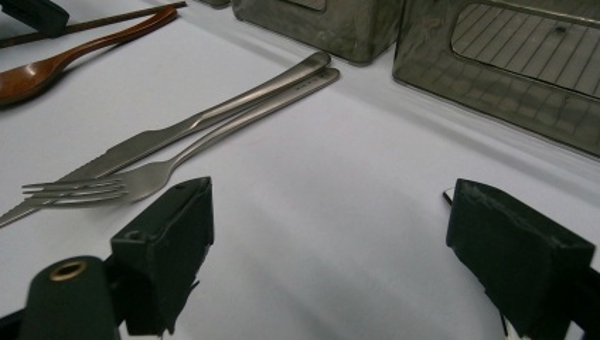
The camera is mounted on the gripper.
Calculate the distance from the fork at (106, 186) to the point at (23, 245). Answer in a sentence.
The vector from the fork at (106, 186) to the point at (23, 245) has a length of 4.5 centimetres.

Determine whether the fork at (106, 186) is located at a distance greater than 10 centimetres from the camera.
Yes.

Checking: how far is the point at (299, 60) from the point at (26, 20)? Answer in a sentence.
The point at (299, 60) and the point at (26, 20) sit about 25.1 centimetres from each other.

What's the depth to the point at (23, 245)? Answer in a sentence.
The estimated depth of the point at (23, 245) from the camera is 15.0 centimetres.

